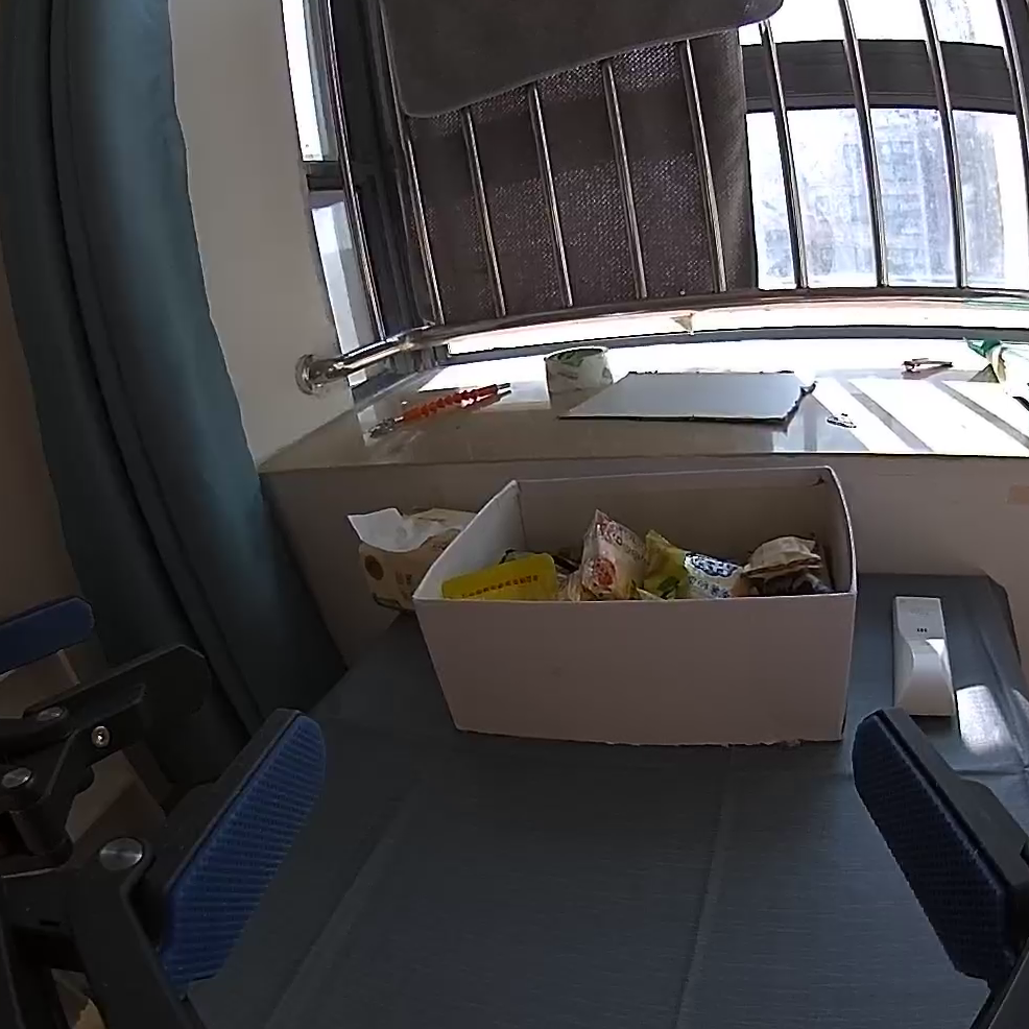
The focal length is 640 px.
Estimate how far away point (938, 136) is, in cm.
70.9
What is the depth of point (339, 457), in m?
0.792
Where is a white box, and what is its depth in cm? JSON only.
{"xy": [741, 669], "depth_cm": 38.5}
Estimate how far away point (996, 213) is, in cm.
75.6
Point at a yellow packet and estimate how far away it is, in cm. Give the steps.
Position in the image: (521, 580)
Endpoints: (455, 577), (557, 577)
Size in pixels = 557 - 455 = 102 px
Physical size ~ 7.6 cm
Depth = focal length * physical size / size in pixels = 640 * 7.6 / 102 = 47.7 cm
